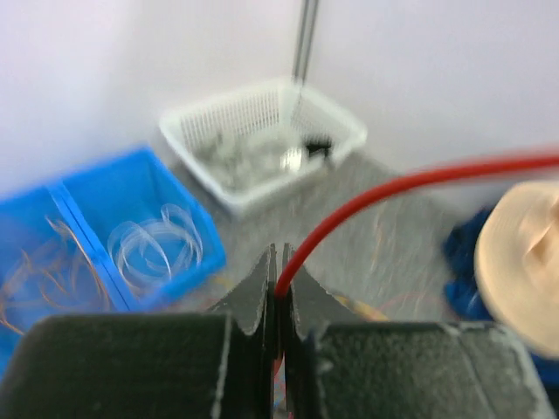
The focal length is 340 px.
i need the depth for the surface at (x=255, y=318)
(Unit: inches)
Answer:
2.9 in
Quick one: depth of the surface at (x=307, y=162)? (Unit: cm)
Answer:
68.0 cm
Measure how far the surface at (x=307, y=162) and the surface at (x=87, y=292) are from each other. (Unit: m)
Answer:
0.442 m
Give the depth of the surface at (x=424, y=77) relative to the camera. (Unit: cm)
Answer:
67.5 cm
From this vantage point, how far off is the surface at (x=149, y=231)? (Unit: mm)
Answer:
617 mm
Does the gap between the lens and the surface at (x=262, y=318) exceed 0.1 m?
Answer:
no
